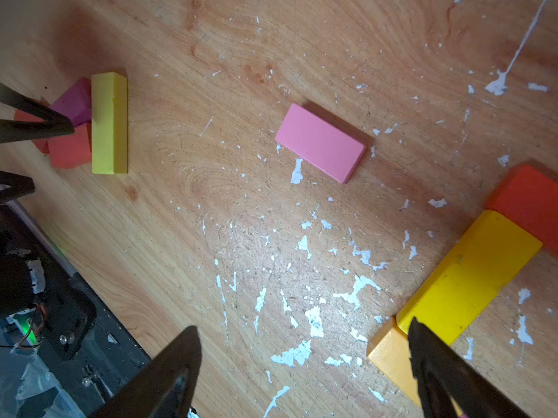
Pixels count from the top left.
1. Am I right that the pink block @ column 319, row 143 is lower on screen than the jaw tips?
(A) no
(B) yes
(A) no
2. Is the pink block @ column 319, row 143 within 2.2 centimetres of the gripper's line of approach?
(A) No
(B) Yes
(A) No
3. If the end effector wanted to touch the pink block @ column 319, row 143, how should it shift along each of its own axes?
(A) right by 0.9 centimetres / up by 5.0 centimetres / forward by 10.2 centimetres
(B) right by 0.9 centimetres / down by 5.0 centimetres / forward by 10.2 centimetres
(A) right by 0.9 centimetres / up by 5.0 centimetres / forward by 10.2 centimetres
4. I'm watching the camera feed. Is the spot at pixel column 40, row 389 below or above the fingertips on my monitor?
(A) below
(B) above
(A) below
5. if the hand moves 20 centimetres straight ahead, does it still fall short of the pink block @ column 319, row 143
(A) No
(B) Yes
(A) No
